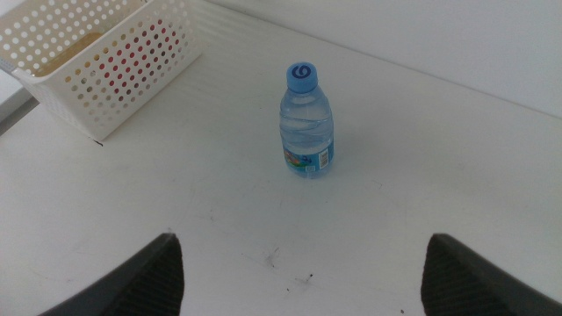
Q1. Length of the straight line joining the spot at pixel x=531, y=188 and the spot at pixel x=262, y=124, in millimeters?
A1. 362 mm.

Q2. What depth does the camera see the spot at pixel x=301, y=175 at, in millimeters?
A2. 525 mm.

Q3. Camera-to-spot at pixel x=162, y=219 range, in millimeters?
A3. 511 mm.

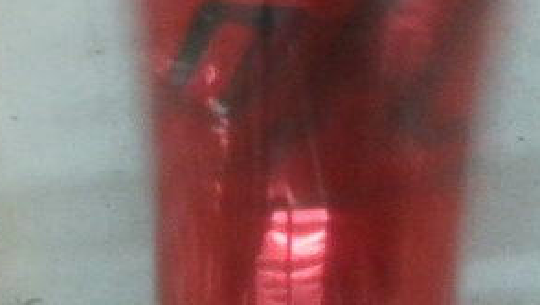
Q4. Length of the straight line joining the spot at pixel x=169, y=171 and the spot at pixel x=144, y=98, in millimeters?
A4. 19 mm.

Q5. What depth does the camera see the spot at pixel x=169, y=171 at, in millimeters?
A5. 201 mm.

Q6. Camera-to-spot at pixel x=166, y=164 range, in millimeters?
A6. 201 mm.

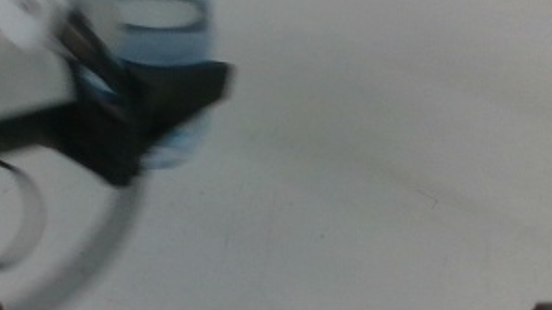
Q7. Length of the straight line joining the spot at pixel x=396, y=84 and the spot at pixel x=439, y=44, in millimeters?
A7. 49 mm.

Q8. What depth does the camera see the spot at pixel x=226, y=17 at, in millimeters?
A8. 619 mm.

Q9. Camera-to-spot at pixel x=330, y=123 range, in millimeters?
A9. 558 mm.

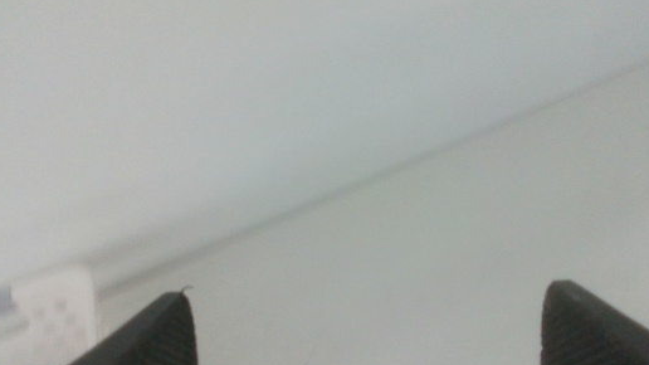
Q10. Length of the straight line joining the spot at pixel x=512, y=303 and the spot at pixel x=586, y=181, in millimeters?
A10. 175 mm.

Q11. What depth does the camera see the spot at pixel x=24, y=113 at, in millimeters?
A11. 449 mm.

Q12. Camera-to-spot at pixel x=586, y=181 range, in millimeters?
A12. 585 mm.

